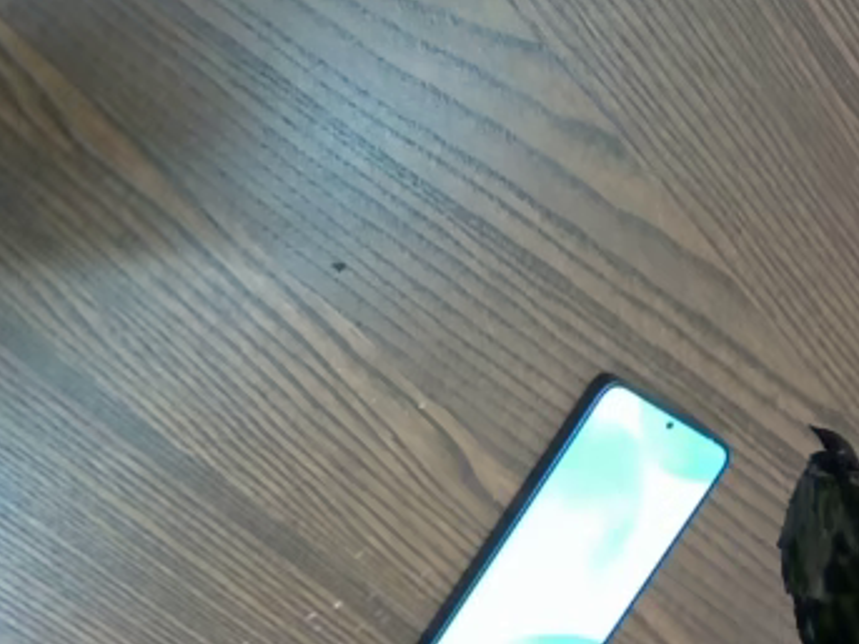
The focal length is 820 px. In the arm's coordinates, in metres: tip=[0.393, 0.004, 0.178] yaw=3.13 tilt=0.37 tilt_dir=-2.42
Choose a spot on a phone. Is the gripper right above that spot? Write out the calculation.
Phone: at (619, 484)
Spot straight below the gripper: (183, 205)
Offset right in the image ≈ 0.172 m
Offset up in the image ≈ -0.123 m
Image right, in the arm's axes = (cos(yaw), sin(yaw)) = (cos(3.13), sin(3.13)) = (-1.000, 0.012)
Image up, in the arm's axes = (-sin(yaw), cos(yaw)) = (-0.012, -1.000)
Move = offset right * image right + offset up * image up = 0.172 * (-1.000, 0.012) + (-0.123) * (-0.012, -1.000) = (-0.171, 0.125) m
Goal = tip + move = (0.393, 0.004) + (-0.171, 0.125) = (0.222, 0.129) m
Distance to move = sqrt((-0.171)^2 + 0.125^2) = 0.212 m
Lined up (within 0.02 m)? 0.212 >= 0.02, so no
